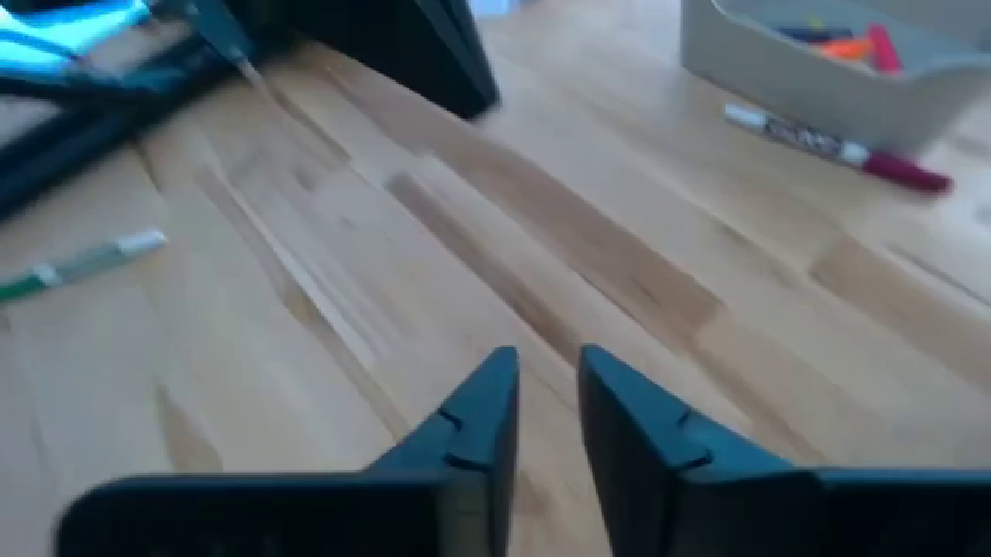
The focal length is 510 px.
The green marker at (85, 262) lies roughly four hundred twenty-seven millimetres from the fingertips.
